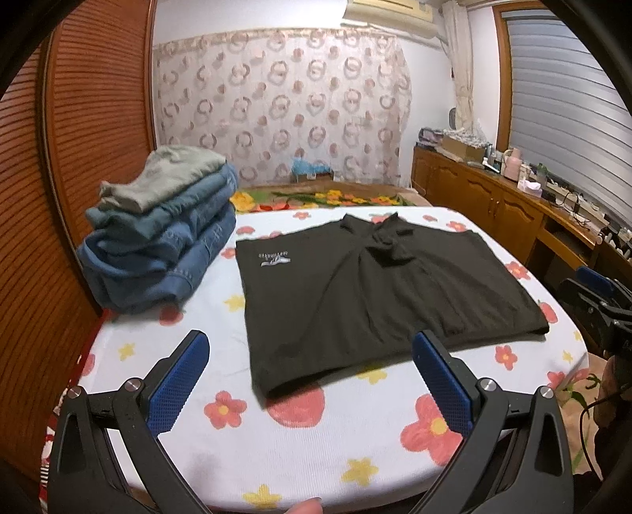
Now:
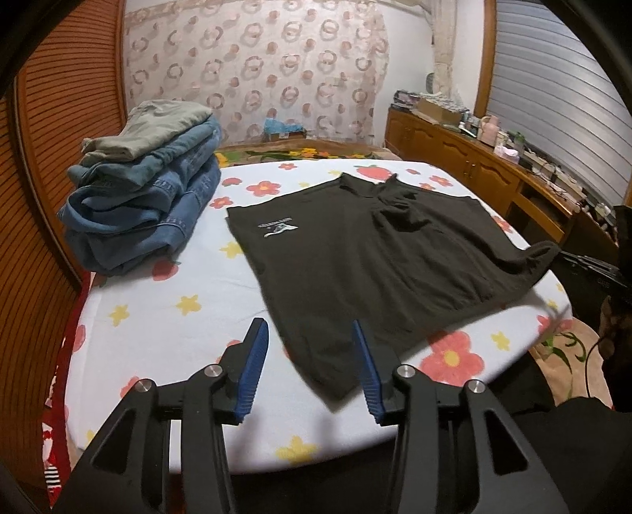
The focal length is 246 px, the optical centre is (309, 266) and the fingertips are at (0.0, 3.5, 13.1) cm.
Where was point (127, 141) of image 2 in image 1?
[138, 193]
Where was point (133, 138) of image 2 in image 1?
[143, 190]
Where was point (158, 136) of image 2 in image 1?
[167, 189]
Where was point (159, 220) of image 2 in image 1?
[167, 269]
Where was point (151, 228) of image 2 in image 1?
[160, 276]
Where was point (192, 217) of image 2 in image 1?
[201, 267]
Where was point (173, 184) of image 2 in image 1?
[181, 236]
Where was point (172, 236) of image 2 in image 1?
[178, 286]
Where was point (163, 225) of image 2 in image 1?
[170, 276]
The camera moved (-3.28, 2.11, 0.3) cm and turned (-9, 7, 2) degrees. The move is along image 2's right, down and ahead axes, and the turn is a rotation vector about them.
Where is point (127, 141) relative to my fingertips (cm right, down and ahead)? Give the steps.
Same point in image 1: (138, 193)
Lens distortion: too large to triangulate
Depth ~ 17.1 cm
Right of the camera ~ -18.2 cm
Down from the camera ~ -12.5 cm
From the fingertips = (right, down, depth) - fingertips = (-18.2, -12.5, 17.1) - (0.0, 3.5, 13.1) = (-18.2, -16.0, 4.0) cm
Between the fingers? no
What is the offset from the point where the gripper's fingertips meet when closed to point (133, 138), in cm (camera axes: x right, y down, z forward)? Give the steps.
Same point in image 1: (143, 190)
Lens distortion: too large to triangulate
Depth ~ 17.4 cm
Right of the camera ~ -17.8 cm
Down from the camera ~ -12.9 cm
From the fingertips = (right, down, depth) - fingertips = (-17.8, -12.9, 17.4) - (0.0, 3.5, 13.1) = (-17.8, -16.4, 4.3) cm
Between the fingers? no
